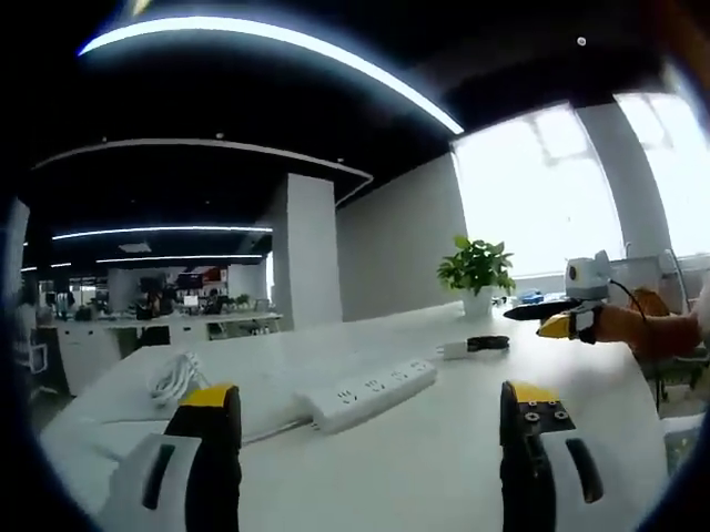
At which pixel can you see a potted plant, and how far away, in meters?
[478,277], 0.910 meters

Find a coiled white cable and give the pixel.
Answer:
(172, 377)

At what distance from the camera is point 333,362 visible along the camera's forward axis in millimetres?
487

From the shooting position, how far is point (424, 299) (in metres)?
2.79

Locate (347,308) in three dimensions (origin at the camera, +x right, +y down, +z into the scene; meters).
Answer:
(-0.306, 0.490, 3.920)

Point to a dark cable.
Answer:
[473, 346]

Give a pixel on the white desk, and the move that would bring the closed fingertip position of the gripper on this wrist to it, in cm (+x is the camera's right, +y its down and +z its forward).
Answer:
(444, 466), offset (6.6, 10.1, 1.4)

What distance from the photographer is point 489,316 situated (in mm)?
866

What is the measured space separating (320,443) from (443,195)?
281.3 cm

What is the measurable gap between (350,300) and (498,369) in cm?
359.4

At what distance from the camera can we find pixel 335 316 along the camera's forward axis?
119.29 inches

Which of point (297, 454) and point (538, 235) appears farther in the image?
point (538, 235)

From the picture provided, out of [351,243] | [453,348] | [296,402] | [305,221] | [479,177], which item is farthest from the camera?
[351,243]

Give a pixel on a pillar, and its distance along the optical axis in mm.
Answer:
(308, 249), 2881 mm

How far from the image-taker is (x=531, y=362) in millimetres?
310

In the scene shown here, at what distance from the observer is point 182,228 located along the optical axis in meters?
3.60

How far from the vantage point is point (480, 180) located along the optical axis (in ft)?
7.26

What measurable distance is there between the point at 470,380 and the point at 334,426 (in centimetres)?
21.2

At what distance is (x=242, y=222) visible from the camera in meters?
4.17

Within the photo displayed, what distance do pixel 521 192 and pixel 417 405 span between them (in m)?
2.45

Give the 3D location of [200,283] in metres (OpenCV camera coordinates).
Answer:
(-3.599, 0.079, 4.178)

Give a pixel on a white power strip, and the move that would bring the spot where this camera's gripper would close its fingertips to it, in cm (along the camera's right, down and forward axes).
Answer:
(367, 394), offset (0.5, 9.0, 14.1)

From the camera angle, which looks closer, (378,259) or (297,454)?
(297,454)
